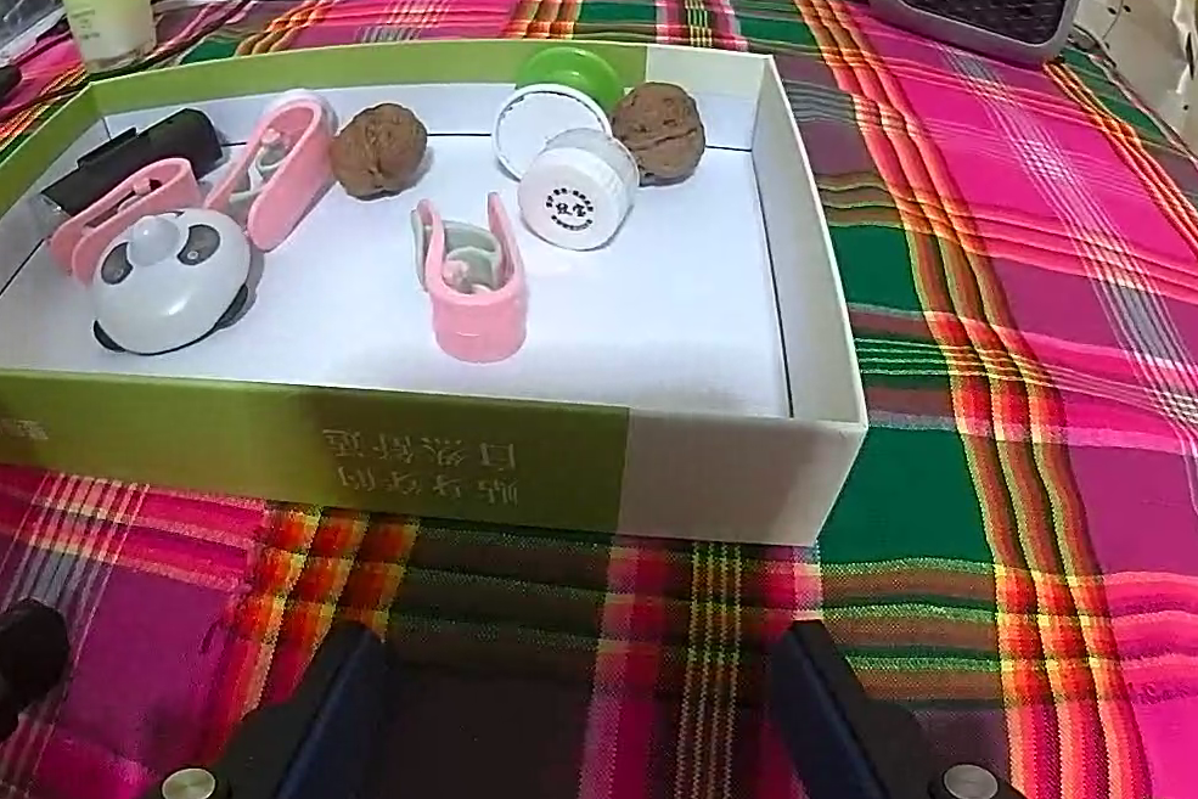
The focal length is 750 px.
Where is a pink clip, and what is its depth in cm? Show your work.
Pixel: (471, 270)
Endpoints: (422, 285), (523, 274)
Span in the image = √((523 - 422)² + (285 - 274)²) = 102 px
Physical span ≈ 2.1 cm
Depth = focal length × physical span / span in the image = 750 × 2.1 / 102 = 15.4 cm
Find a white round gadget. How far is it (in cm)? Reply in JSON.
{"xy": [174, 281], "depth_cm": 16.2}
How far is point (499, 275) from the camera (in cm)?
16.1
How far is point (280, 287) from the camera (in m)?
0.182
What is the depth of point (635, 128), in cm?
18.8
